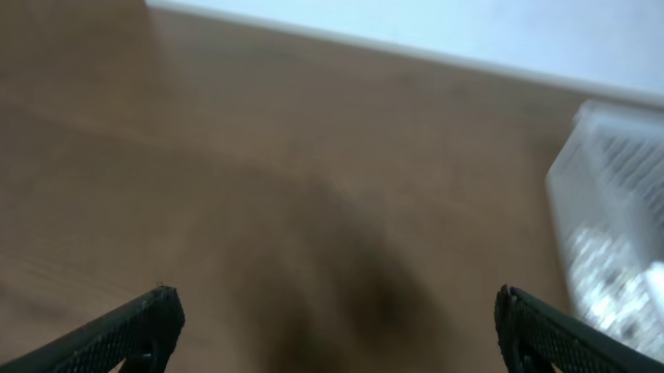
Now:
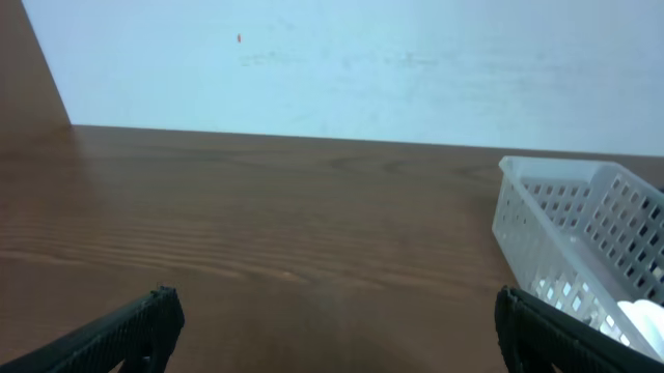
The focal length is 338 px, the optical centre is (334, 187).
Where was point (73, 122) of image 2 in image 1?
[149, 4]
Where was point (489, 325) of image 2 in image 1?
[521, 260]
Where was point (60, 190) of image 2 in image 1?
[147, 77]
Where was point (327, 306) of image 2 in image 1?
[379, 218]
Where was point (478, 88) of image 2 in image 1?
[580, 12]
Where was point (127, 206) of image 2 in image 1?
[206, 101]
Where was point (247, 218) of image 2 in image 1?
[313, 127]
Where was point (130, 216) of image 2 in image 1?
[209, 111]
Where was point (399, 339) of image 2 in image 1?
[438, 256]
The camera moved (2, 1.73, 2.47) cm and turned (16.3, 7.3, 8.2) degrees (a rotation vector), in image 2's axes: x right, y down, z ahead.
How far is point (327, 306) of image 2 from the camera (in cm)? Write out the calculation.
In image 1: (379, 218)
Lens distortion: small
With the camera's turn undone = (379, 218) rotated by (-16.3, -7.3, -8.2) degrees = (348, 315)
Parallax in x = 348 - 327 = 21 px
Pixels from centre = 348 - 334 = 14 px
Depth = (focal length * move right - pixels from centre * move ahead) / parallax = (338 * 2 - 14 * 2.47) / 21 = (676 - 34.58) / 21 = 641.42 / 21 = 30.5 cm
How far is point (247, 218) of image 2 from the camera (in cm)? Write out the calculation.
In image 1: (313, 127)
Lens distortion: small
With the camera's turn undone = (313, 127) rotated by (-16.3, -7.3, -8.2) degrees = (268, 230)
Parallax in x = 268 - 247 = 21 px
Pixels from centre = 268 - 334 = -66 px
Depth = (focal length * move right - pixels from centre * move ahead) / parallax = (338 * 2 - (-66) * 2.47) / 21 = (676 - (-163.02)) / 21 = 839.02 / 21 = 40.0 cm
